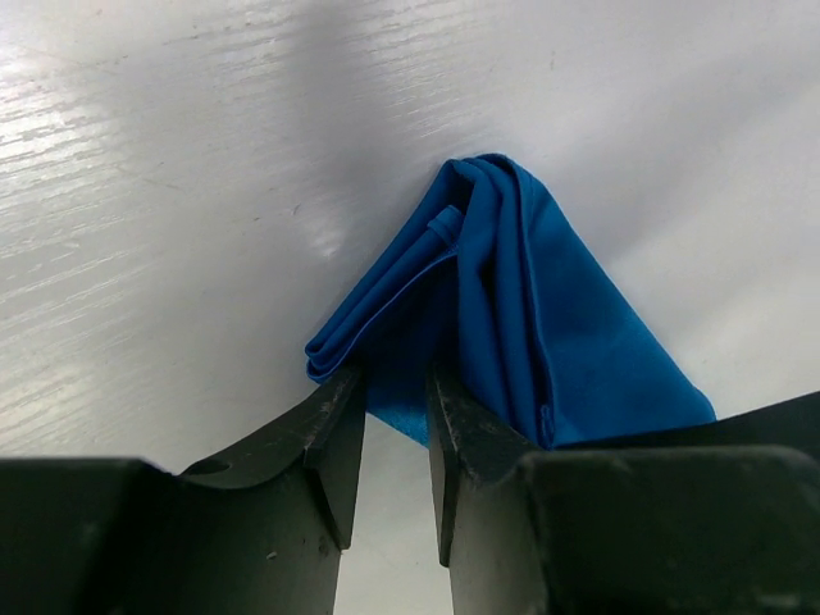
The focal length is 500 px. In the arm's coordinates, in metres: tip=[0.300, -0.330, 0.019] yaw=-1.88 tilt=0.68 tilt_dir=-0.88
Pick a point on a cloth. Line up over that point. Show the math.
Cloth: pixel (488, 287)
Where the gripper would land: (393, 369)
Gap right in the picture ~ 0.022 m
Gap up in the picture ~ 0.027 m
Picture right, in the arm's axes = (cos(yaw), sin(yaw)) = (cos(-1.88), sin(-1.88)) = (-0.304, -0.953)
Picture up, in the arm's axes = (-sin(yaw), cos(yaw)) = (0.953, -0.304)
Move = gap right * picture right + gap up * picture up = 0.022 * (-0.304, -0.953) + 0.027 * (0.953, -0.304) = (0.019, -0.029) m
Goal = tip + move = (0.300, -0.330) + (0.019, -0.029) = (0.319, -0.359) m
Length of the move = sqrt(0.019**2 + (-0.029)**2) = 0.035 m
Lined up before moving (within 0.02 m)? 0.035 >= 0.02, so no
